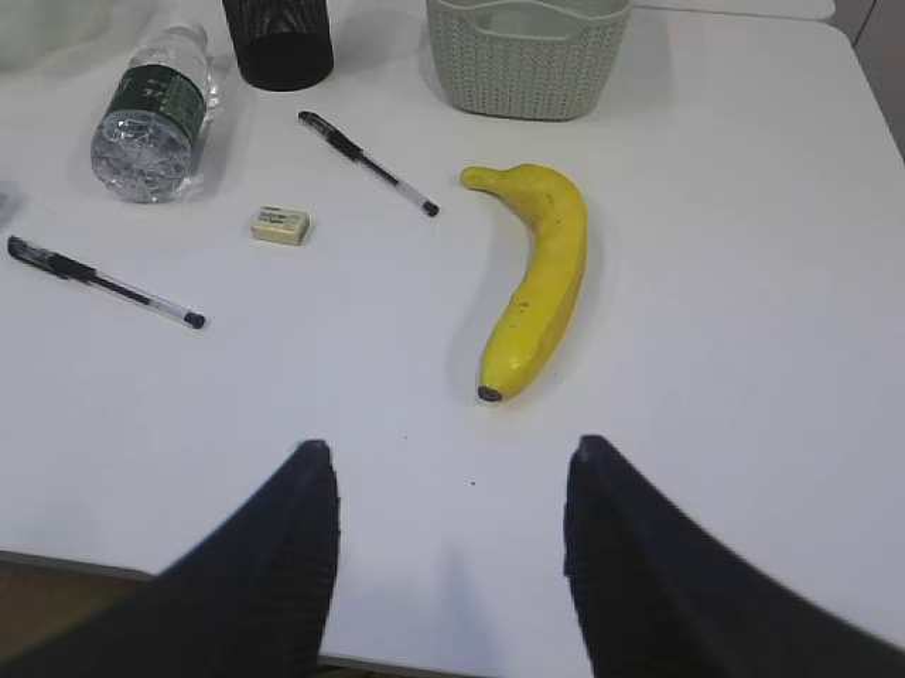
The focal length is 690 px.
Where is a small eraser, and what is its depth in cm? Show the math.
Pixel: (284, 226)
Opposite edges: (254, 221), (306, 230)
Apparent size = √((306 − 254)² + (230 − 221)²) = 53 px
Physical size ≈ 3.4 cm
Distance from the camera = focal length × physical size / apparent size = 690 × 3.4 / 53 = 44.3 cm
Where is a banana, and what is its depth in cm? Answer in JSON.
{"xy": [545, 198], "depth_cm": 44.2}
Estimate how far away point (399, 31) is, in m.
0.632
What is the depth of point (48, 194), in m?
0.488
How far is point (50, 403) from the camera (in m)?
0.383
